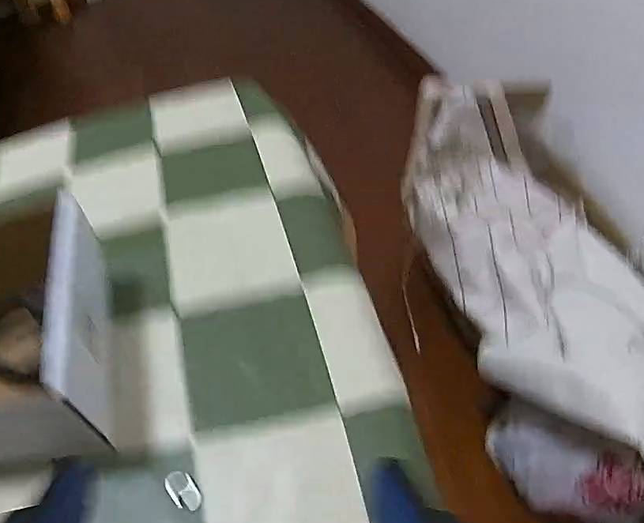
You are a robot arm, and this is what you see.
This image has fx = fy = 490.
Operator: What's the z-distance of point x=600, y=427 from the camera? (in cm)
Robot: 44.5cm
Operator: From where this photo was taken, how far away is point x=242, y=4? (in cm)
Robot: 169.4cm
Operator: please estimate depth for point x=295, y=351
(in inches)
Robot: 10.3in
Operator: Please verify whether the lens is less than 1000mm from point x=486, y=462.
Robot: Yes
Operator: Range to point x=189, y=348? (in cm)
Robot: 26.0cm
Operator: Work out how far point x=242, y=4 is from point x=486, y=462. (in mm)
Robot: 1739mm
